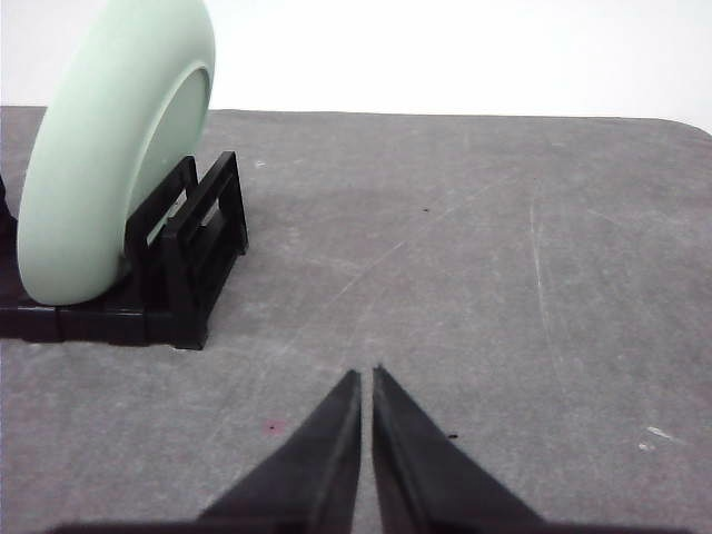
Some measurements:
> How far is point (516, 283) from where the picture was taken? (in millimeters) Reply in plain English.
Point (516, 283) lies at roughly 357 millimetres from the camera.
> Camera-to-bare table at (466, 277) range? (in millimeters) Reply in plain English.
From the lens, the bare table at (466, 277) is about 362 millimetres away.
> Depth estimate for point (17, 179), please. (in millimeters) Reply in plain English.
Looking through the camera, point (17, 179) is about 491 millimetres away.
